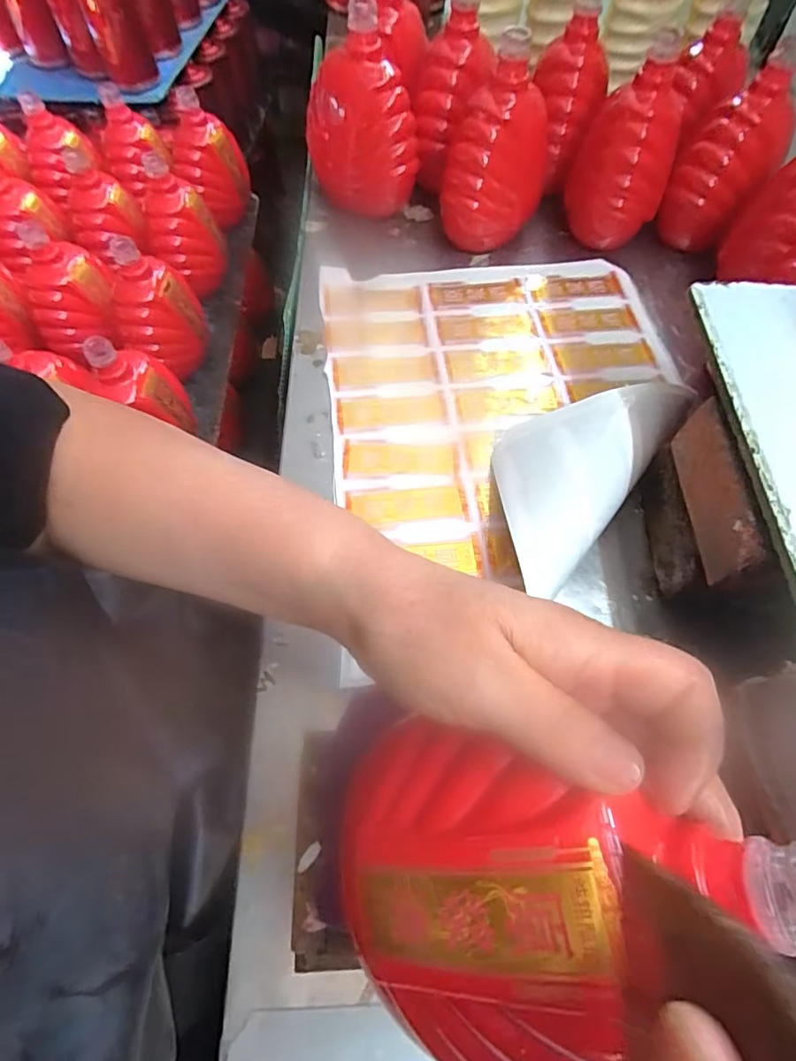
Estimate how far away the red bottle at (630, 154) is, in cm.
53.4
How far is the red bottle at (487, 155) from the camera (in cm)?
53.2
